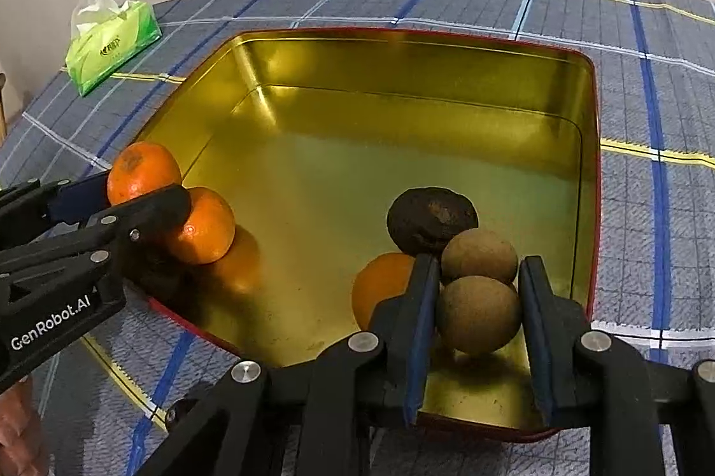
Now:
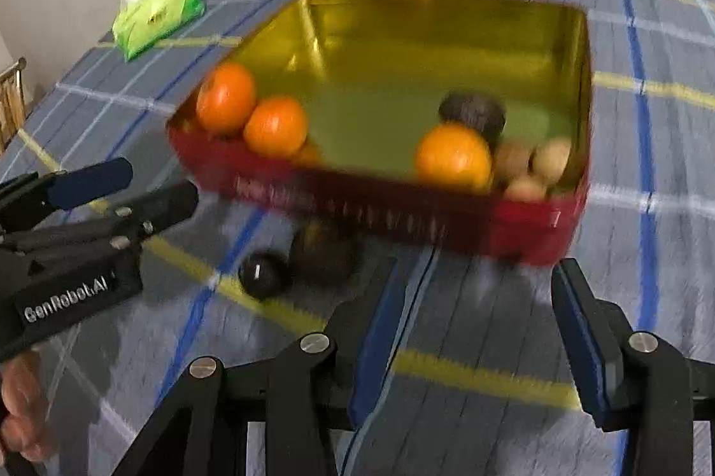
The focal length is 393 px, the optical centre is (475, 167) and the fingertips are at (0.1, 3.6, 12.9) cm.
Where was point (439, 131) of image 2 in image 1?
[381, 265]
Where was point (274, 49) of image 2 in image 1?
[215, 95]
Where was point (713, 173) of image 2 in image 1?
out of view
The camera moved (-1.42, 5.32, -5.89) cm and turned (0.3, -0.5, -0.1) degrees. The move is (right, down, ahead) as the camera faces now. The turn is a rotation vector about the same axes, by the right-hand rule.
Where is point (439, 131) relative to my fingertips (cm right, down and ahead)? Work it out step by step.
Same point in image 1: (381, 265)
Lens distortion: small
Corrected for the turn = (381, 265) rotated by (-0.3, 0.5, 0.1) degrees = (384, 267)
Parallax in y = 267 − 131 = 136 px
Pixels from centre = 267 − 167 = 100 px
Depth = (focal length × move down − pixels from centre × move ahead) ÷ parallax = (393 × 5.32 − 100 × (-5.89)) ÷ 136 = (2090.76 − (-589)) ÷ 136 = 2679.76 ÷ 136 = 19.7 cm
Right of the camera = (x − centre x) × depth ÷ focal length = (439 − 475) × 19.7 ÷ 393 = -1.8 cm
Down from the camera = (y − centre y) × depth ÷ focal length = (131 − 167) × 19.7 ÷ 393 = -1.8 cm
From the fingertips = (right, down, depth) − fingertips = (-1.8, -1.8, 19.7) − (0.1, 3.6, 12.9) = (-1.9, -5.4, 6.8) cm
Between the fingers? no
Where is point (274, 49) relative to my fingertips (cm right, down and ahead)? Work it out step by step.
Same point in image 1: (215, 95)
Lens distortion: too large to triangulate
Depth ≈ 27.2 cm
Right of the camera ≈ -15.9 cm
Down from the camera ≈ -9.3 cm
From the fingertips = (right, down, depth) − fingertips = (-15.9, -9.3, 27.2) − (0.1, 3.6, 12.9) = (-16.0, -12.9, 14.3) cm
Between the fingers? no
